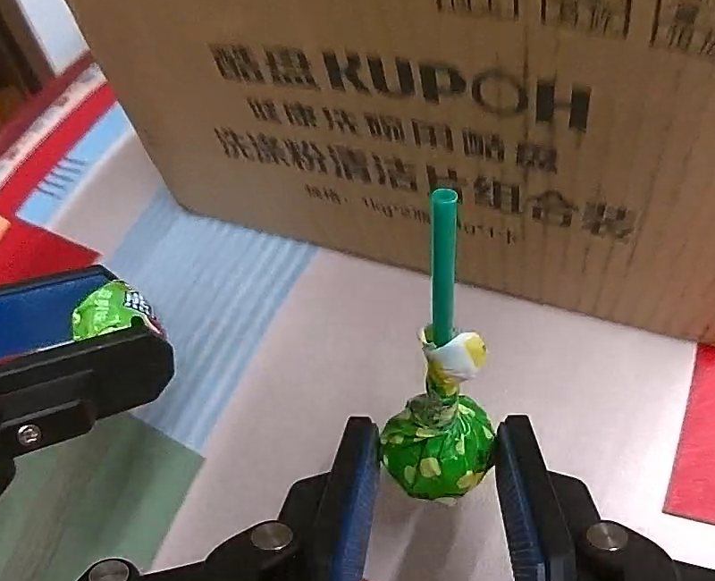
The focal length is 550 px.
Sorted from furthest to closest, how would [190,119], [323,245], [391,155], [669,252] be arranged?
[323,245], [190,119], [391,155], [669,252]

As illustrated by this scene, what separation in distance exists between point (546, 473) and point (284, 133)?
0.393 feet

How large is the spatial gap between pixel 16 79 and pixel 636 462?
1.196 meters

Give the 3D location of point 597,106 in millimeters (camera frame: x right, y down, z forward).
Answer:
(49, -39, 103)

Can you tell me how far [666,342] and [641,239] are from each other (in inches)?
2.08

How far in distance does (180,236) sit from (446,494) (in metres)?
0.176

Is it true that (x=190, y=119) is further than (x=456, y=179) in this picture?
Yes

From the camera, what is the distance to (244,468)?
0.566 ft

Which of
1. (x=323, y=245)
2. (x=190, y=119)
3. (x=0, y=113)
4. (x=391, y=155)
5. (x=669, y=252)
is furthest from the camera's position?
(x=0, y=113)

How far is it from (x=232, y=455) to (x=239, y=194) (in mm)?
96

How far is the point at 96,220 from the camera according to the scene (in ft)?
0.865

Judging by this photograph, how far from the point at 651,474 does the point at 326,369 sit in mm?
111

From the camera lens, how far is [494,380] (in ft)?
0.559

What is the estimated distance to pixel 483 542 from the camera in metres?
0.143

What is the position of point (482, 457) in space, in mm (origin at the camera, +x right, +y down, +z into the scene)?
(26, 36, 112)

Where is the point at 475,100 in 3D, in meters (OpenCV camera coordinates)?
(0.026, -0.043, 0.118)

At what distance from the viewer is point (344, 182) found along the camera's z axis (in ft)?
0.554

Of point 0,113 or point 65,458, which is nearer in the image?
point 65,458

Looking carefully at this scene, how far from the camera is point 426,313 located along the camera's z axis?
19.0 centimetres

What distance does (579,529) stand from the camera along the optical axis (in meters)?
0.079

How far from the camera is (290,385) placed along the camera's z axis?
0.612 ft

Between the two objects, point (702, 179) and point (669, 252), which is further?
point (669, 252)

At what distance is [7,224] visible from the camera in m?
0.286
